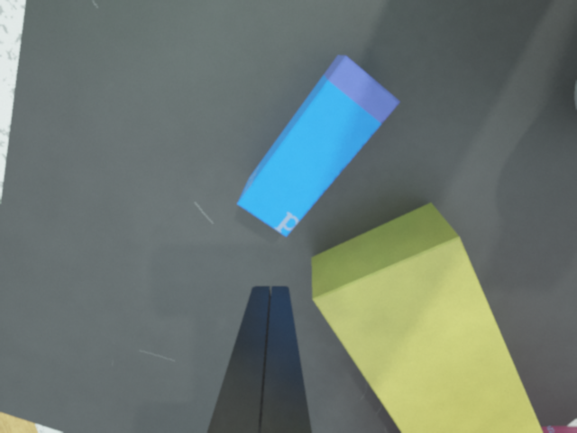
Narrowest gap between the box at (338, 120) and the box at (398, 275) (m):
0.03
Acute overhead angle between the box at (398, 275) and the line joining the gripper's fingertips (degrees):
61
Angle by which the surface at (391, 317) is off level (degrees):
0
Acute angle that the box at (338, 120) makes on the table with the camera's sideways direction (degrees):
54
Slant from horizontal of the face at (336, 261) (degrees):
90
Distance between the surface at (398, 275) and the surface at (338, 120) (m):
0.07
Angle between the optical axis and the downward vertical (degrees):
25
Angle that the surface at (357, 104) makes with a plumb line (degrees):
90
